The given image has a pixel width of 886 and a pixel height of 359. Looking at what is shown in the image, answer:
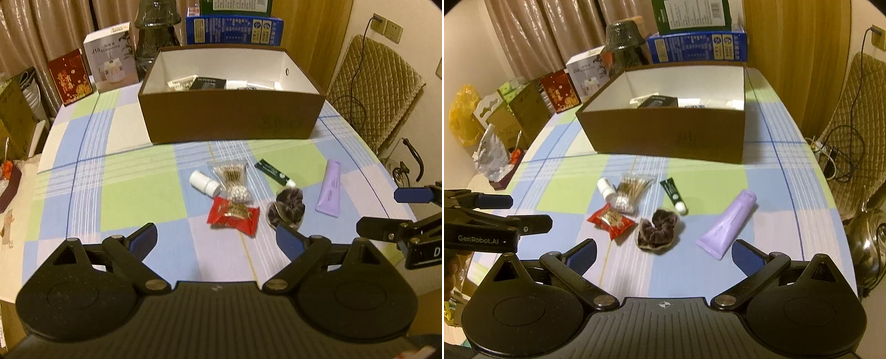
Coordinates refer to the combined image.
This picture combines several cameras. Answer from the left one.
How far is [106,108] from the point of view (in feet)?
1.551

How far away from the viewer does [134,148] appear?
15.40 inches

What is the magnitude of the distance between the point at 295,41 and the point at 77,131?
0.891 m

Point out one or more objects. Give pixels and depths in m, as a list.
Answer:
- checked tablecloth (124, 193): 0.328 m
- black carton (208, 82): 0.454 m
- brown box (232, 121): 0.365 m

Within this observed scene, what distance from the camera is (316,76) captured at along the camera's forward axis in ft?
2.987

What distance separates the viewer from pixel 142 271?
67 millimetres

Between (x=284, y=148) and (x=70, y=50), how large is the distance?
5.278ft

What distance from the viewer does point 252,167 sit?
36.6cm

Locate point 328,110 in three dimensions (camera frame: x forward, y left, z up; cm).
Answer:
(48.6, -30.3, 18.0)

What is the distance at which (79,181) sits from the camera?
0.339 meters

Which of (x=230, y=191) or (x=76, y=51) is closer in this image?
(x=230, y=191)

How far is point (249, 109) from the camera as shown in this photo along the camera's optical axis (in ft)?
1.130

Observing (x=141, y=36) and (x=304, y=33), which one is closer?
(x=141, y=36)

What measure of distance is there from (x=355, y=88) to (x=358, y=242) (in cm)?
98.4

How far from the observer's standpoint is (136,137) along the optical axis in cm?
40.9

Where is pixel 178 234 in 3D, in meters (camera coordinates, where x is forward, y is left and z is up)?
(0.289, 0.057, -0.084)

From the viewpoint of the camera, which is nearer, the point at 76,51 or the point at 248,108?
the point at 248,108

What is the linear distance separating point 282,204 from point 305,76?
297 mm
